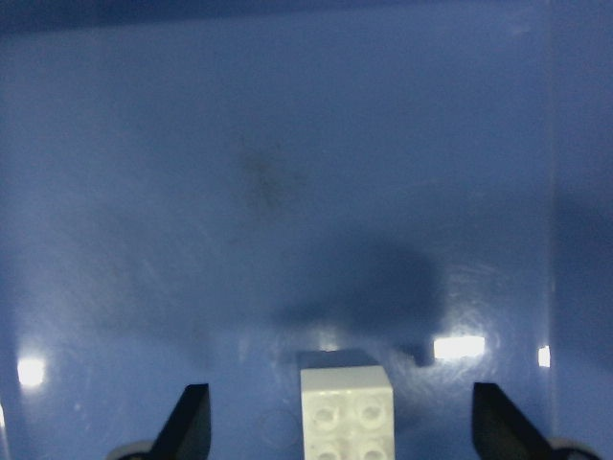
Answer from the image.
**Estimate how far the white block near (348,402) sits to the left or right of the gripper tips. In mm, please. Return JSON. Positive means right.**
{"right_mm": 2}

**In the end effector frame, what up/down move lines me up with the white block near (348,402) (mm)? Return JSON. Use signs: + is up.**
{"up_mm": -4}

